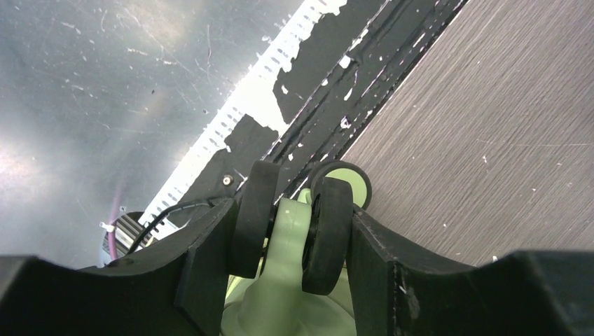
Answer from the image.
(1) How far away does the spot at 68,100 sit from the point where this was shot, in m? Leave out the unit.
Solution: 0.341
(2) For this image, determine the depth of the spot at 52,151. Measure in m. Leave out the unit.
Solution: 0.346
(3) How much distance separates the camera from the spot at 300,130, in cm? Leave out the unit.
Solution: 32.3
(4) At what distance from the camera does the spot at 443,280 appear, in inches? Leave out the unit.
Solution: 1.9
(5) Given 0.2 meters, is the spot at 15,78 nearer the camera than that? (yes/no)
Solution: No
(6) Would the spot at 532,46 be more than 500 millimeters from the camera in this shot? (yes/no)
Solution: No
